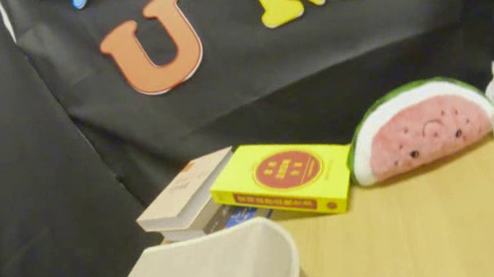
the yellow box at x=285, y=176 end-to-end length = 26 centimetres
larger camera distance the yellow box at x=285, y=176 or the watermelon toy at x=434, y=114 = the yellow box
